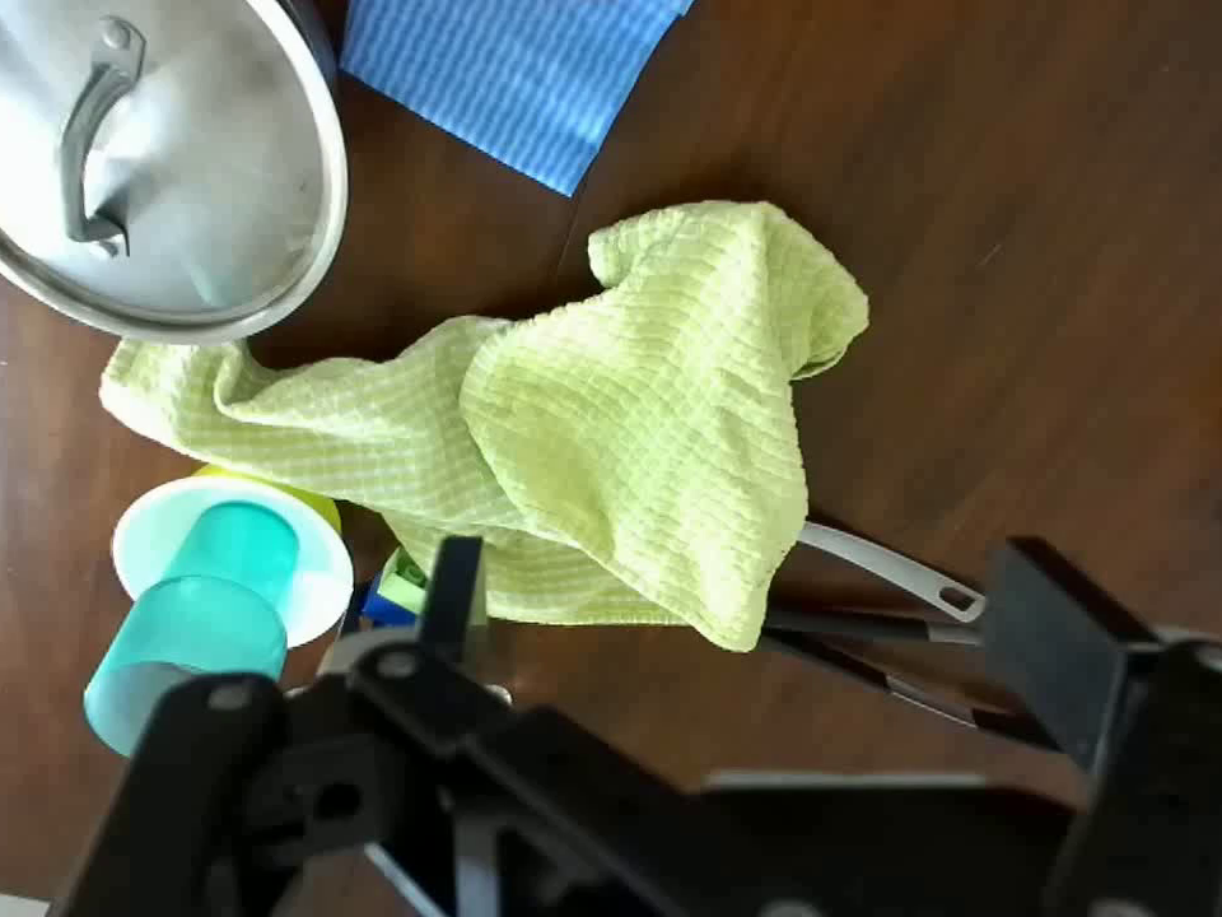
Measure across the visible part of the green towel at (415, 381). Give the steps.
Physical size ≈ 36.5 cm
Endpoints: (122, 343), (796, 432)
Size in the image = √((796 - 122)² + (432 - 343)²) = 680 px
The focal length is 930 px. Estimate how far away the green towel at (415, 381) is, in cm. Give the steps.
Distance from the camera = focal length × physical size / size in the image = 930 × 36.5 / 680 = 49.9 cm
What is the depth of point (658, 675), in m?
0.69
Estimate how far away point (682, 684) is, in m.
0.70
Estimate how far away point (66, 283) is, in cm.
45.2
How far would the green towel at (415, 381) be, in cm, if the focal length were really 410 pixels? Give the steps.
Distance from the camera = focal length × physical size / size in the image = 410 × 36.5 / 680 = 22.0 cm
